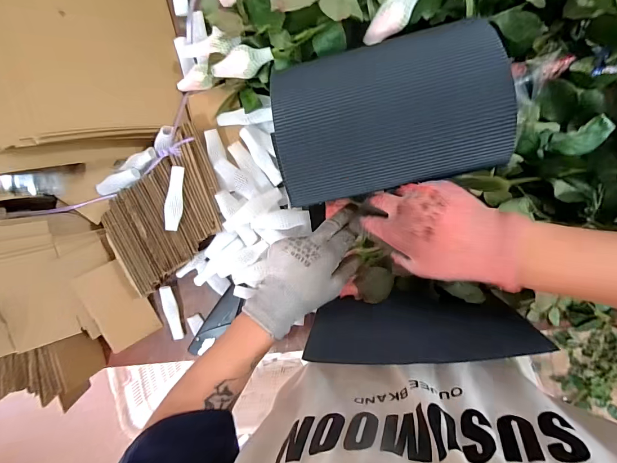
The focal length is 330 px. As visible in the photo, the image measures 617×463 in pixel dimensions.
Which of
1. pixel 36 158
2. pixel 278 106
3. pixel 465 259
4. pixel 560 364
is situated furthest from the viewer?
pixel 560 364

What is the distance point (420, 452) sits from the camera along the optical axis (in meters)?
0.235

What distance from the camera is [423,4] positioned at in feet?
1.212

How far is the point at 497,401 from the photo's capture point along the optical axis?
265mm

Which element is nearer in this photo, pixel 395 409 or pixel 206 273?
pixel 395 409

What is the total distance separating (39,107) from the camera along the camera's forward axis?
0.432 m

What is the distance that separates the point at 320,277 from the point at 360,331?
0.245ft

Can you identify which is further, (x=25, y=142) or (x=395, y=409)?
(x=25, y=142)

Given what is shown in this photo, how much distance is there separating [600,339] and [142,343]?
160.4 cm

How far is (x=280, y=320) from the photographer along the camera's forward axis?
1.161 feet

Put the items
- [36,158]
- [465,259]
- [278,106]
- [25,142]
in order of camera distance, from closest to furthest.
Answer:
[465,259], [278,106], [25,142], [36,158]

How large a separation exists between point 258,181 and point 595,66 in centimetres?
48.5

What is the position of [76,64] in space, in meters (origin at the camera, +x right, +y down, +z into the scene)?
(-0.324, -0.234, 0.457)

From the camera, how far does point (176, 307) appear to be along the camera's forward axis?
56.5cm

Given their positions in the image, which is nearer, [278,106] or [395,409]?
[395,409]

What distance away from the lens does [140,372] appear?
1261 millimetres

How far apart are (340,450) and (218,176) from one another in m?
0.371

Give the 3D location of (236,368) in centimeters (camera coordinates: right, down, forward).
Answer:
(-7.7, 14.7, 35.3)

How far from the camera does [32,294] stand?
501mm

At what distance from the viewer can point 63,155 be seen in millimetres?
495

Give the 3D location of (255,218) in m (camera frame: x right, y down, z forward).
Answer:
(-0.076, -0.018, 0.467)

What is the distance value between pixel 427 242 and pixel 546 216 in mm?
212

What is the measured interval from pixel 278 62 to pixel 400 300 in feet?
1.078
